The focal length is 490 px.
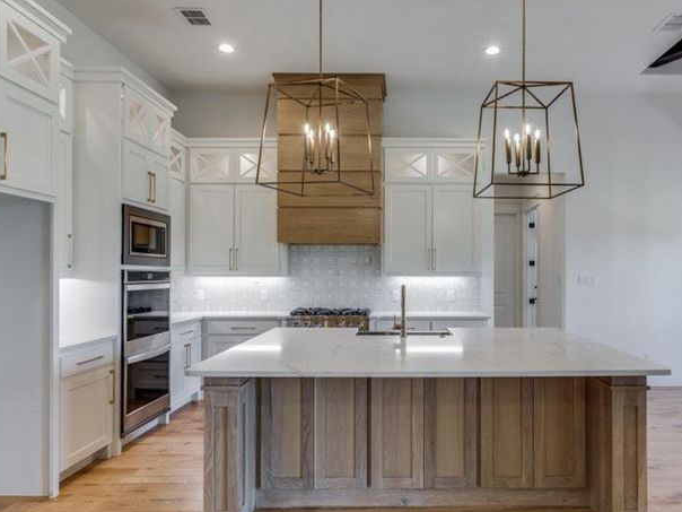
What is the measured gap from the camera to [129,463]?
366 cm

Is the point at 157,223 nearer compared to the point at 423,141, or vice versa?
the point at 157,223

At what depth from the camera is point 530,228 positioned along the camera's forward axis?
6959 millimetres

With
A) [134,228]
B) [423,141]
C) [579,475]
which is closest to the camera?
[579,475]

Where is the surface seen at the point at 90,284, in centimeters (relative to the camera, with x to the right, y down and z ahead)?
(-178, 21, 382)

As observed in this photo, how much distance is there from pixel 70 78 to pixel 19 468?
8.58 ft

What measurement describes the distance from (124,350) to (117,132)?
1.61 metres

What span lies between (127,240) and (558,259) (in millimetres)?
4506

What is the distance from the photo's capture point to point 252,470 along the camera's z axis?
2.75 metres

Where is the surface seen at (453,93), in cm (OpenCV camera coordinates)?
(129, -184, 549)

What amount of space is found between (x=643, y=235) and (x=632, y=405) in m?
3.74

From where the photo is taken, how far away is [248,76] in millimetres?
5293

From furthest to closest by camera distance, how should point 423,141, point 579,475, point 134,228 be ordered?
point 423,141 > point 134,228 > point 579,475

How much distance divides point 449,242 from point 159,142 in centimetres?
289

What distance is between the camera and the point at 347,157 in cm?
511

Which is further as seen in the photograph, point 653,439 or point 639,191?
point 639,191

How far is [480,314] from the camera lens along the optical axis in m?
4.96

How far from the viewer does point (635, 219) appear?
17.4 feet

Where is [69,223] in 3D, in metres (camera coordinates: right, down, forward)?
(-1.92, -0.23, 3.82)

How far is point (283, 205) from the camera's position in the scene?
5239mm

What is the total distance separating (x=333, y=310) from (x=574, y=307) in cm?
274

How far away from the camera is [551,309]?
5.74 metres

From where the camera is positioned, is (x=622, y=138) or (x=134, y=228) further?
(x=622, y=138)
